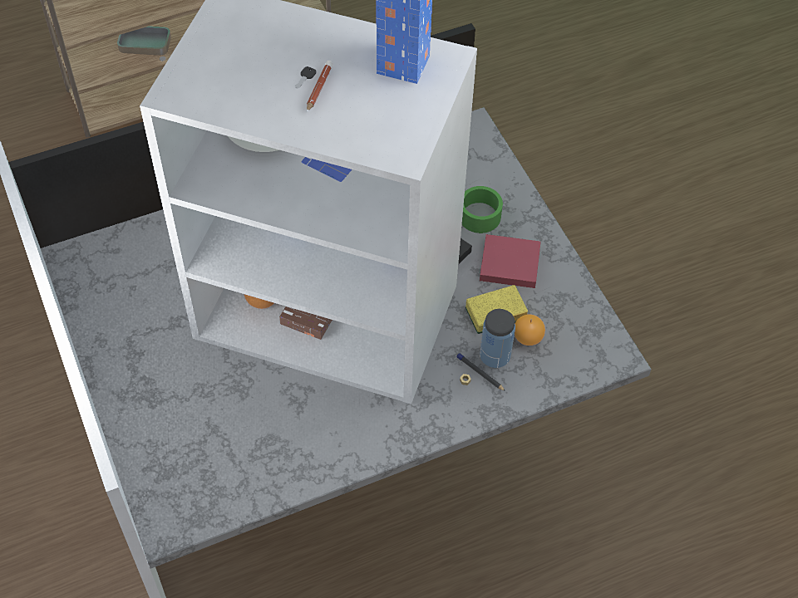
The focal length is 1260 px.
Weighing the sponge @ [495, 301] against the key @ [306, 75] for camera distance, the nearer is the key.
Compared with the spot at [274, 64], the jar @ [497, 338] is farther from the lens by 0.39m.
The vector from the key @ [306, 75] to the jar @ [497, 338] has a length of 0.69m.
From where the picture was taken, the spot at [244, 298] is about 2.60m away.
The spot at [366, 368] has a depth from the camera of 2.51m.
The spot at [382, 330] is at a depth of 2.30m.
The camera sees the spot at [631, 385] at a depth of 3.56m.
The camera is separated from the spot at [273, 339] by 2.55m.
